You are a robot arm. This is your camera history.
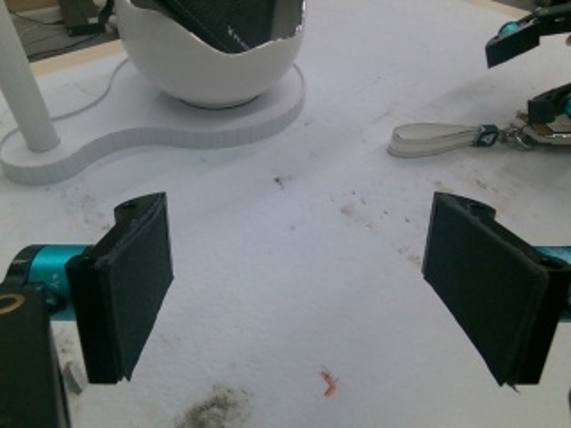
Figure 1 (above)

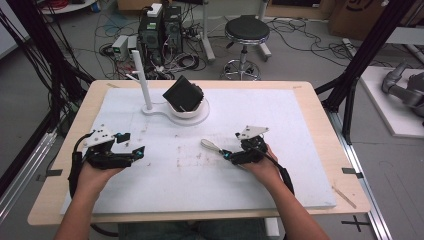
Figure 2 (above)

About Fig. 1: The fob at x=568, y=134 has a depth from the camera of 31.5 cm.
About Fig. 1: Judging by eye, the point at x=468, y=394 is 17.8 cm from the camera.
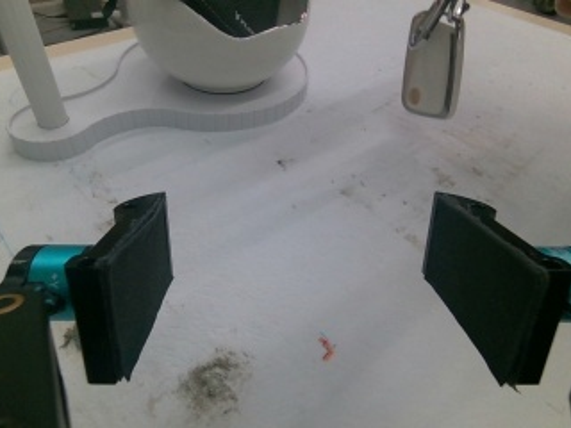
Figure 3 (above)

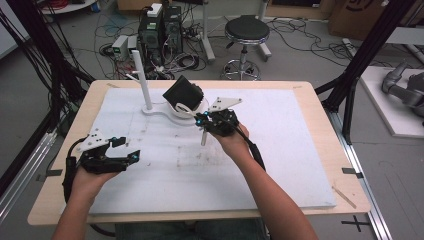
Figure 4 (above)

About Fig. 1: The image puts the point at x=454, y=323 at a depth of 20.2 cm.
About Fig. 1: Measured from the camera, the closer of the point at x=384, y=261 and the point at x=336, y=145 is the point at x=384, y=261.
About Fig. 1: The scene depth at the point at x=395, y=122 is 33.1 cm.
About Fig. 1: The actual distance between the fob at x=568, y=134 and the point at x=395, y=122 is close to 13.2 cm.
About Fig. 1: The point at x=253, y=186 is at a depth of 26.2 cm.
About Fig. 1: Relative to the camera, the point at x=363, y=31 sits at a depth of 46.8 cm.
